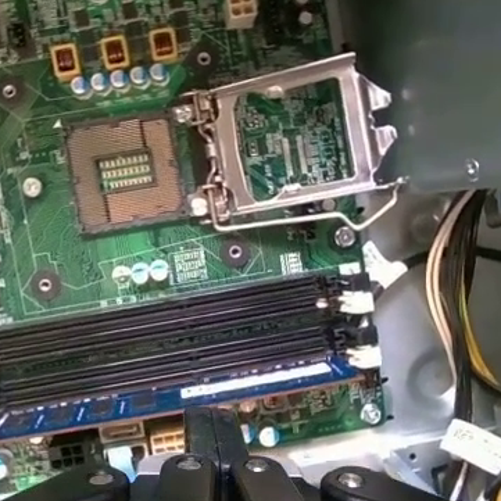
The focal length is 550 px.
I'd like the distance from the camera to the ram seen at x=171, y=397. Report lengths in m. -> 0.19 metres, roughly.
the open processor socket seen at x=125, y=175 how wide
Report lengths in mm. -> 40 millimetres
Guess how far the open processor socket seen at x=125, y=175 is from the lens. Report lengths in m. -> Roughly 0.21 metres.
